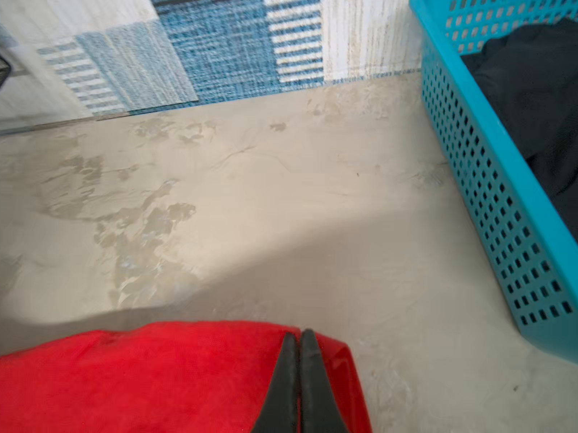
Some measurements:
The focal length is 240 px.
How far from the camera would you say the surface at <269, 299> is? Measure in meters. about 0.23 meters
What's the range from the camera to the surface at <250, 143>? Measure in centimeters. about 33 centimeters
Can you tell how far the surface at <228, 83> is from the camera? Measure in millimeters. about 388 millimeters
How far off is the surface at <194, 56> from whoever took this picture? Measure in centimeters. about 36 centimeters
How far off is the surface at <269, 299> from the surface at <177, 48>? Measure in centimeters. about 35 centimeters
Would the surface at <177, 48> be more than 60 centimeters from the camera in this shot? nope
